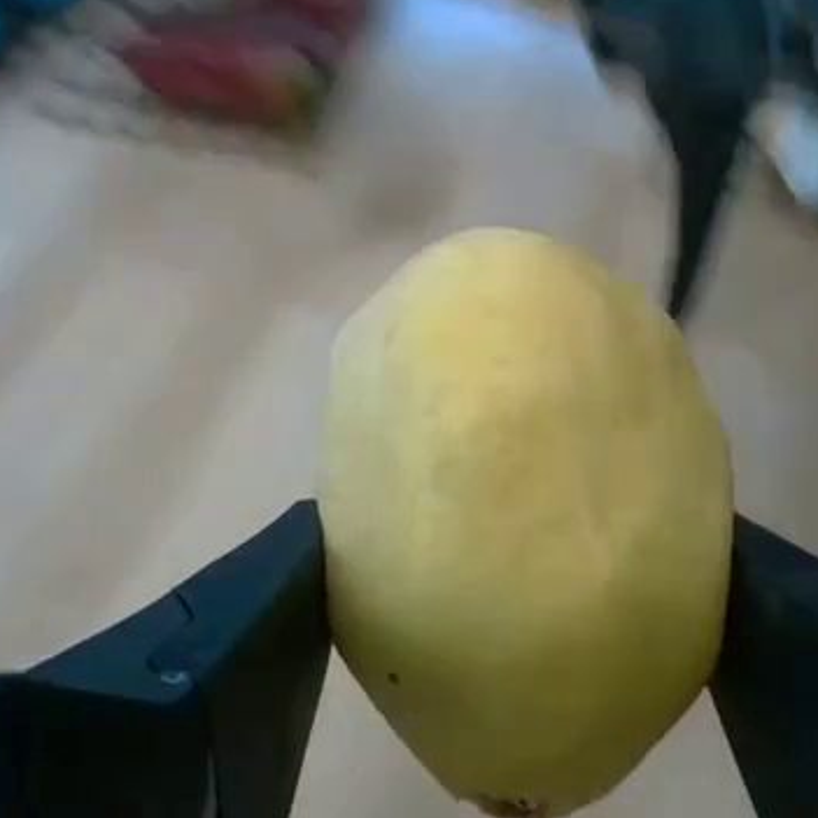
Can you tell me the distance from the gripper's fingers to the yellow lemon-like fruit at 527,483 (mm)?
29
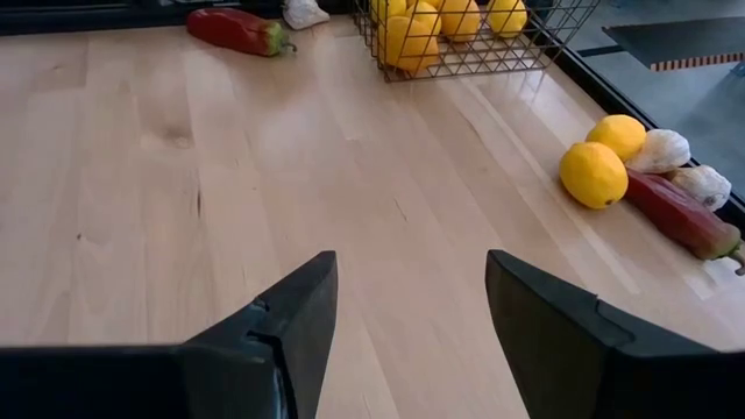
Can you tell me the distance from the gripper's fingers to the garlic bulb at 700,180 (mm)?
394
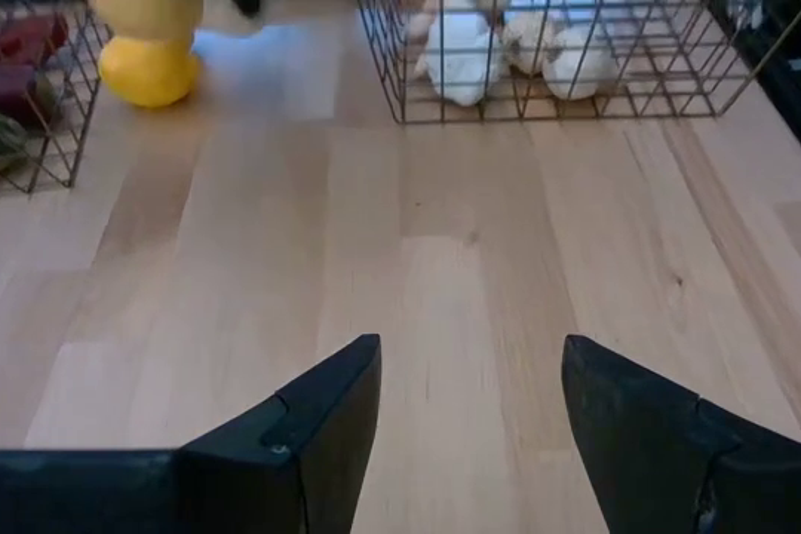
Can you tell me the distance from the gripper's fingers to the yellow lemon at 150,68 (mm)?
345
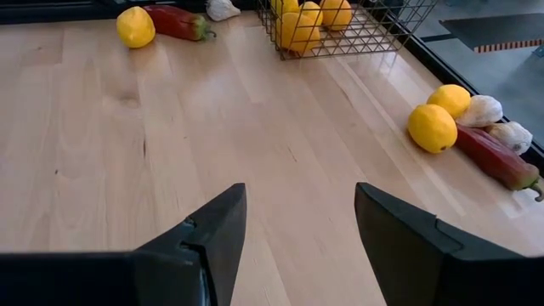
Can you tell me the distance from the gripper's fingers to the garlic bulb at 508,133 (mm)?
394
